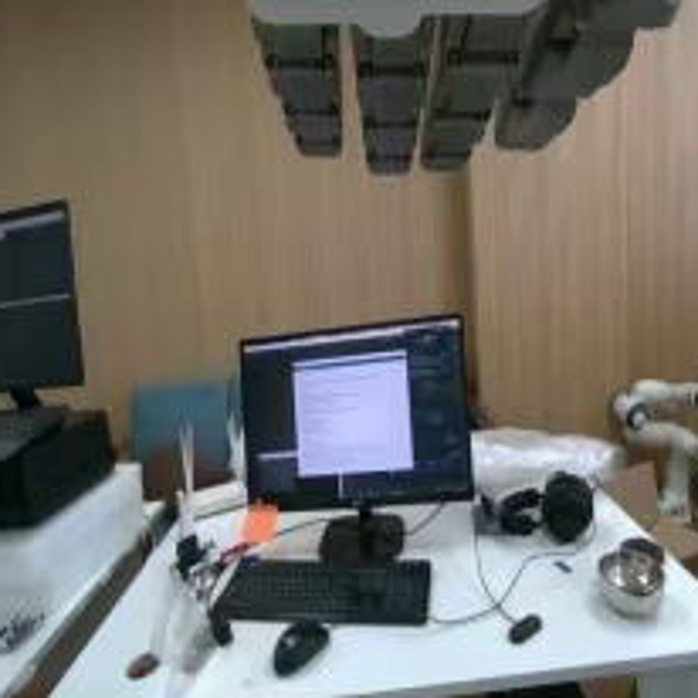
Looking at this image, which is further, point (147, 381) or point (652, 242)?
point (147, 381)

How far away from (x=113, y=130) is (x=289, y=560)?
262.5 cm

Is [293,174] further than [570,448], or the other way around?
[293,174]

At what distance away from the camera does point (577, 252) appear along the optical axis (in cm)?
256.4

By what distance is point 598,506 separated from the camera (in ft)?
3.735

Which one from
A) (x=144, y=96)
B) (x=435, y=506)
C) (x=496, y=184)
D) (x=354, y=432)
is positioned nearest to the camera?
(x=354, y=432)

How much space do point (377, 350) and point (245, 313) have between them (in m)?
1.921

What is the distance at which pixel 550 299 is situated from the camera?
2.570 meters

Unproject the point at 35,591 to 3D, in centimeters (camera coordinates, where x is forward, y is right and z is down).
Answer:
(101.6, -67.6, 39.5)

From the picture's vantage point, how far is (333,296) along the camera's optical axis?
281.6 centimetres

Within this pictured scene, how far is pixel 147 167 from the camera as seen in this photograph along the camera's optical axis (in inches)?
113.40

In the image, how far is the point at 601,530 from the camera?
1.046 meters

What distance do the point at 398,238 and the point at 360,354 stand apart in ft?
5.715

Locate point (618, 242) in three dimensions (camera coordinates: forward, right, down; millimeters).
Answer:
(2574, 1531, -457)

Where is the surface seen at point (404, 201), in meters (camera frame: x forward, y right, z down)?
(2.732, 0.331, -0.655)

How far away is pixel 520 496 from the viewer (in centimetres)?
113.0

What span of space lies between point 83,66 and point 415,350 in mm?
2834

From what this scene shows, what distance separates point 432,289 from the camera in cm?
278.6

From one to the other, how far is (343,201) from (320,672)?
2.229 meters

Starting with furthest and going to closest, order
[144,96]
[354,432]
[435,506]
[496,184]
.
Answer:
[144,96] > [496,184] > [435,506] > [354,432]

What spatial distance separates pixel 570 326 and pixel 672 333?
2.060 ft

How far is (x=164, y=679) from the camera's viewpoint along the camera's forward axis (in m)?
0.822

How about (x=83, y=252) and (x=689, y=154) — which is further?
(x=83, y=252)
